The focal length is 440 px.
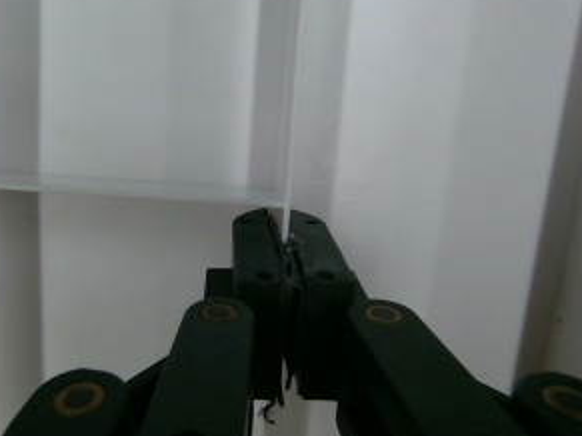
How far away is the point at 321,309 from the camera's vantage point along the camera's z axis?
0.079 metres

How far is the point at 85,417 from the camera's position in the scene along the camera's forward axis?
5.1 cm

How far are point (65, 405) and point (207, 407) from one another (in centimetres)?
1.8

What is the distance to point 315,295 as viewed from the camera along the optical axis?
0.256 ft

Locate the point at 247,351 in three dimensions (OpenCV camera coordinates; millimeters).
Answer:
(-7, 20, 63)

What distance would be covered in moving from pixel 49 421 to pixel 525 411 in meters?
0.061

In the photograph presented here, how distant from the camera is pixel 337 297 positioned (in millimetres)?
78

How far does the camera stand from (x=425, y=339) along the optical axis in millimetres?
69

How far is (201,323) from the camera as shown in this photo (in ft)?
0.224

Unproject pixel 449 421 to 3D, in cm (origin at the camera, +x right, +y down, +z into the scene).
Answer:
(1.9, 2.4, 5.4)

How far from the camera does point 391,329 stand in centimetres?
7.1

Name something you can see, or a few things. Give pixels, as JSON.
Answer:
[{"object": "white divider", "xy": [293, 107]}]

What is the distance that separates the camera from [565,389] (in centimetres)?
6.3

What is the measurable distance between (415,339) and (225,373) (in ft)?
0.099
